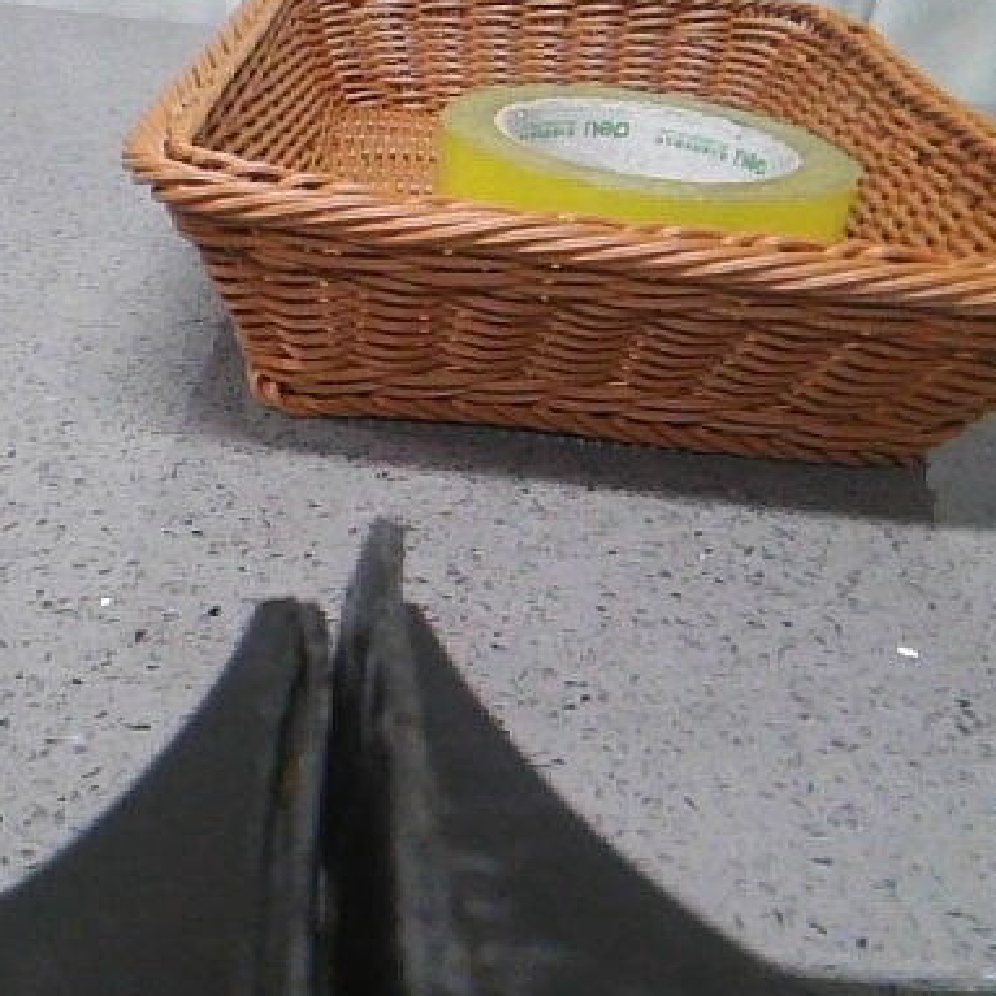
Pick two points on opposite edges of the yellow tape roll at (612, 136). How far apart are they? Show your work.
Actual size: about 10.5 cm
Edge pixels: (443, 132), (856, 184)
Size in the image = sqrt((856 - 443)^2 + (184 - 132)^2) = 416 px
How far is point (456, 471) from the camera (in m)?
0.30
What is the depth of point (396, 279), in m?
0.28
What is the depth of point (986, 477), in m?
0.33
